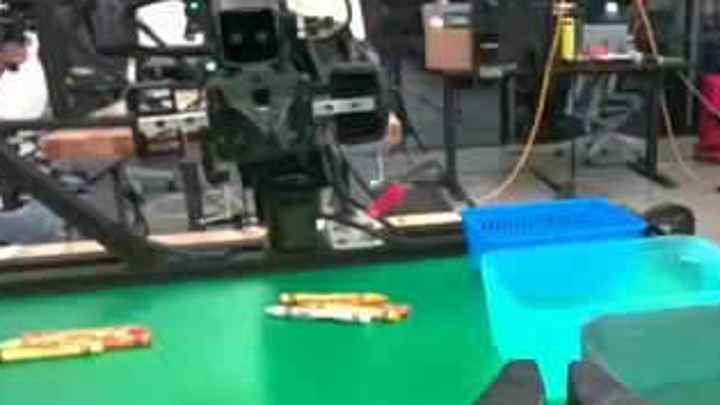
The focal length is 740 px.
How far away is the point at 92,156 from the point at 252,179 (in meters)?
1.20

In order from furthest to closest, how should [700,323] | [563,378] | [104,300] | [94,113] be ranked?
[94,113], [104,300], [563,378], [700,323]

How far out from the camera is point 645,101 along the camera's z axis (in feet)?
15.46

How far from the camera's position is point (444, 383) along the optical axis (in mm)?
499

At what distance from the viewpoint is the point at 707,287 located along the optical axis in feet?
1.79

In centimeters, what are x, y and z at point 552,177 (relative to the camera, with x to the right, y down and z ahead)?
(115.7, -15.4, 439.6)

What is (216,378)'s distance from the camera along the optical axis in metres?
0.54

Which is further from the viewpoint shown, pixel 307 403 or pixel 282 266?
pixel 282 266

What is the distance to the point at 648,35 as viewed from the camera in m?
4.58

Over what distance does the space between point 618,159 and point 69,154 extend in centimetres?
393.0

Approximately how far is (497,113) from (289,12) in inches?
161.25

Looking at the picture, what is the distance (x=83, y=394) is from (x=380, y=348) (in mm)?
205

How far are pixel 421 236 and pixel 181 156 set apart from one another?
0.30 metres

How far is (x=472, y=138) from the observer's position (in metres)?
4.60

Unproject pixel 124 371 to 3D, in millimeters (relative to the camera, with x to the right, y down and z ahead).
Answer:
(-166, 123, 561)

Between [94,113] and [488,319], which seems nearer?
[488,319]

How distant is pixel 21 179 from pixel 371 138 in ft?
1.08

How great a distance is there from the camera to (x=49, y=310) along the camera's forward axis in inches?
27.79

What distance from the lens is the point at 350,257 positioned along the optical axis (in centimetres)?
76.1

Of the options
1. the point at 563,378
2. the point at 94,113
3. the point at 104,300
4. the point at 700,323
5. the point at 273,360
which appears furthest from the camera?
the point at 94,113

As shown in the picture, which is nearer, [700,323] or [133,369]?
[700,323]

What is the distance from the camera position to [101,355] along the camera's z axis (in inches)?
23.33

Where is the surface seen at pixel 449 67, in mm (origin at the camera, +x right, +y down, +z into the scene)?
(502, -734, 4147)
